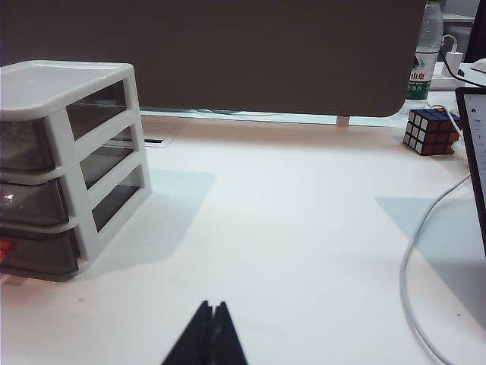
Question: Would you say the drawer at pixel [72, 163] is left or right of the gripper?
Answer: left

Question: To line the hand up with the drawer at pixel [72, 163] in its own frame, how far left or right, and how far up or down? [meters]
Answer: left: 0.140 m; down: 0.055 m

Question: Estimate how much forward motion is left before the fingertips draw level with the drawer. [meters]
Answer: 0.187 m

